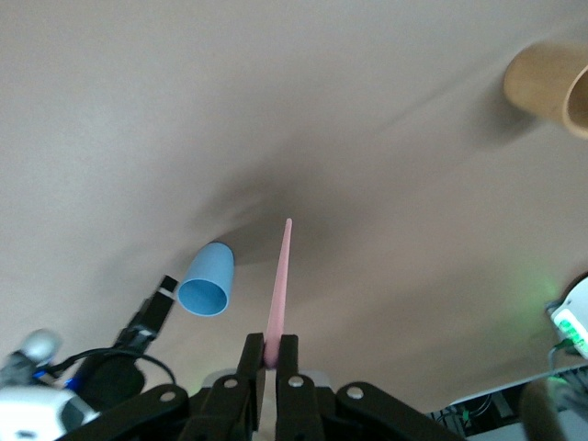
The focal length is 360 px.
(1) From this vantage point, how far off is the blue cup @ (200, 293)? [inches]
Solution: 21.9 in
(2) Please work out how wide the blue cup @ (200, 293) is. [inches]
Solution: 2.7 in
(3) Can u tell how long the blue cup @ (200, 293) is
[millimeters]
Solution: 121 mm
